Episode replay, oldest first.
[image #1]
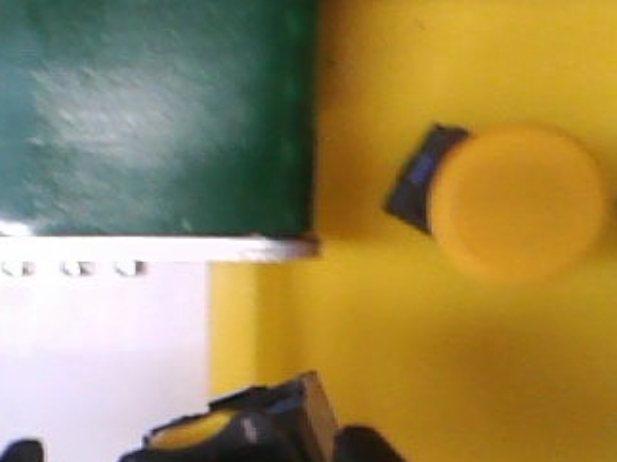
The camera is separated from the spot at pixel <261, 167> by 22.1 centimetres.
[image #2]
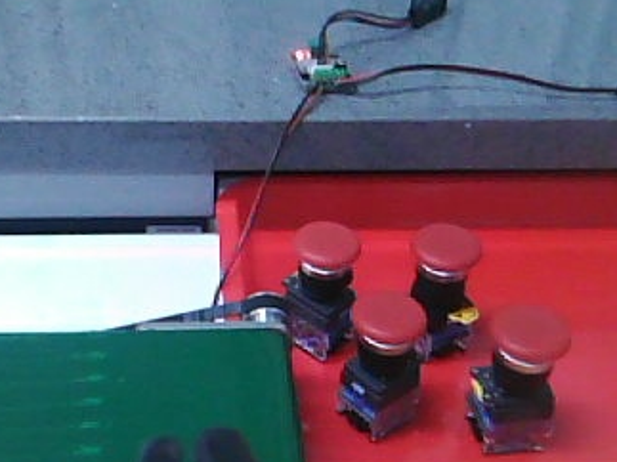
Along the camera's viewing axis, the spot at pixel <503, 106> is 61.8 centimetres out.
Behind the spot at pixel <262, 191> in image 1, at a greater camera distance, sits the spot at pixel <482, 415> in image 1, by 7.4 centimetres.
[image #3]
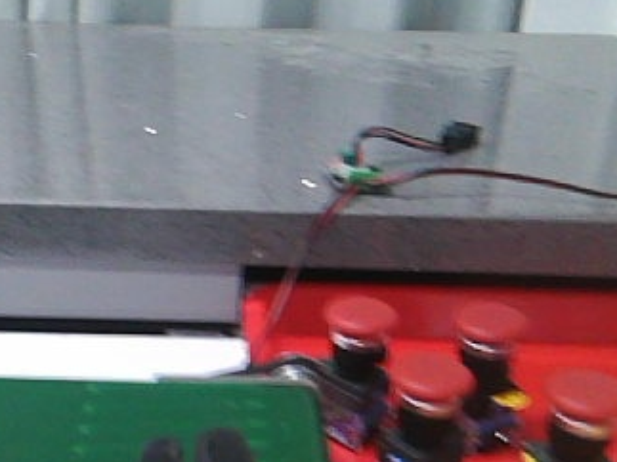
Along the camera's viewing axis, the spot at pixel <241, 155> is 67.5 centimetres out.
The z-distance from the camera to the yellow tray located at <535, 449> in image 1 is 29.7 centimetres.
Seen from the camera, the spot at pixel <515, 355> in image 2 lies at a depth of 47.0 centimetres.
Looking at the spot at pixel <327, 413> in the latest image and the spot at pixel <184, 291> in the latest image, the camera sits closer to the spot at pixel <327, 413> in the latest image.
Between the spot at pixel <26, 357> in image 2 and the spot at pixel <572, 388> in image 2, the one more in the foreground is the spot at pixel <26, 357> in image 2.
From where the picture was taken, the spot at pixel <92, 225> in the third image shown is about 57.4 centimetres away.
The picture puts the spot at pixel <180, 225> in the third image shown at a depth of 57.9 centimetres.
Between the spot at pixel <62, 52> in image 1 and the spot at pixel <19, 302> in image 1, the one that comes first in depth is the spot at pixel <62, 52> in image 1.
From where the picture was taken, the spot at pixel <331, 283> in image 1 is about 29.1 centimetres away.
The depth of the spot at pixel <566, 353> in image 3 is 62.7 centimetres.
